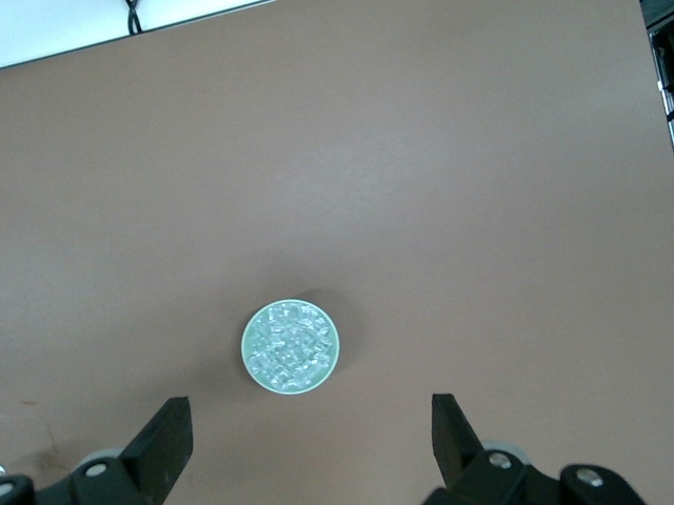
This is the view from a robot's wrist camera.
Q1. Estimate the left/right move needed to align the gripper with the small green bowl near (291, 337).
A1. left 54 mm

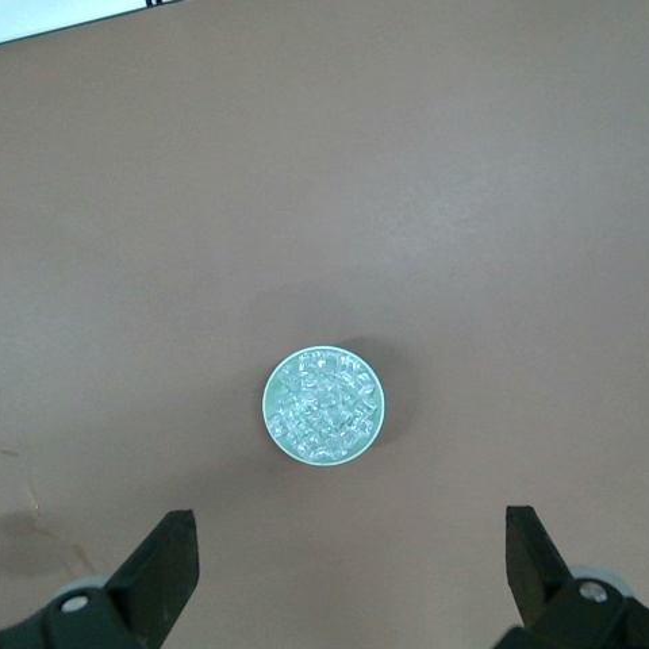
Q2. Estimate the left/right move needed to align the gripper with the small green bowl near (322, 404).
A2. left 58 mm

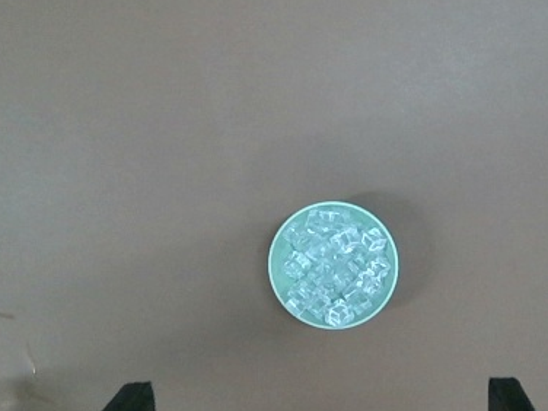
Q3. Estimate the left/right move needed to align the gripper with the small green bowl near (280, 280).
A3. left 69 mm

